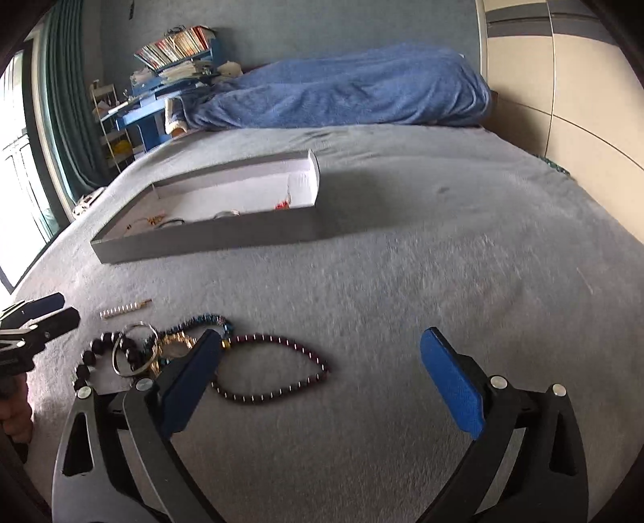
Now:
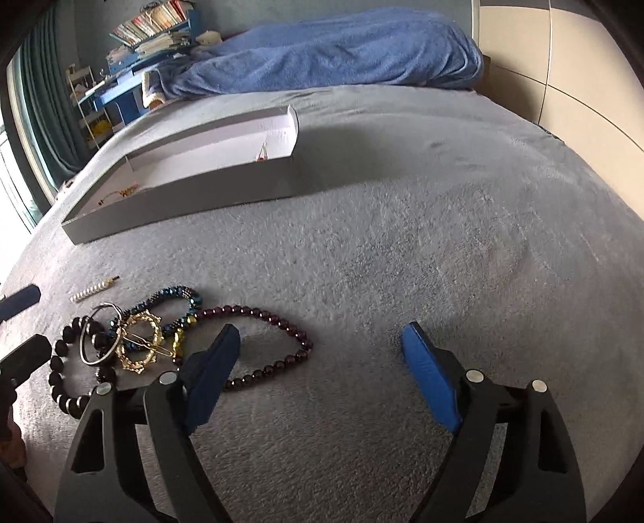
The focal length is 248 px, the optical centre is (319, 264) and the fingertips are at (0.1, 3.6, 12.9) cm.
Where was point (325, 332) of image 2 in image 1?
[341, 359]
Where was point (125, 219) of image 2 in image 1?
[156, 248]
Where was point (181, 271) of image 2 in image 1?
[214, 301]
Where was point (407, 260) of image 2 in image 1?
[412, 299]
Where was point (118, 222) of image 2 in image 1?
[148, 249]
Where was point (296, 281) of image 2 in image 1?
[318, 316]
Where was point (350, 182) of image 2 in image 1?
[365, 229]
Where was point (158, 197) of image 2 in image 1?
[189, 231]
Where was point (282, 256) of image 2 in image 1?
[305, 294]
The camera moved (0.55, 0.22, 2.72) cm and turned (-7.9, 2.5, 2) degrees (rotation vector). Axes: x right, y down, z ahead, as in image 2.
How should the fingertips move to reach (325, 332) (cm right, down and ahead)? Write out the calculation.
In image 1: (341, 359)
Lens distortion: too large to triangulate
Estimated depth ~ 11.8 cm
Right of the camera = (x - centre x) * depth / focal length = (325 - 319) * 11.8 / 248 = 0.3 cm
Down from the camera = (y - centre y) * depth / focal length = (332 - 264) * 11.8 / 248 = 3.2 cm
Offset = (right, down, depth) - fingertips = (0.3, 3.2, 11.8) - (0.1, 3.6, 12.9) = (0.2, -0.4, -1.1) cm
Would closing now pinch that exact spot? yes
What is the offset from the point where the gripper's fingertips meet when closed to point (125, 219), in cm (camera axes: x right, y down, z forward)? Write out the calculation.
In image 1: (156, 248)
Lens distortion: too large to triangulate
Estimated depth ~ 18.6 cm
Right of the camera ~ -19.0 cm
Down from the camera ~ -4.3 cm
Offset = (right, down, depth) - fingertips = (-19.0, -4.3, 18.6) - (0.1, 3.6, 12.9) = (-19.1, -7.9, 5.7) cm
Would closing now pinch that exact spot? no
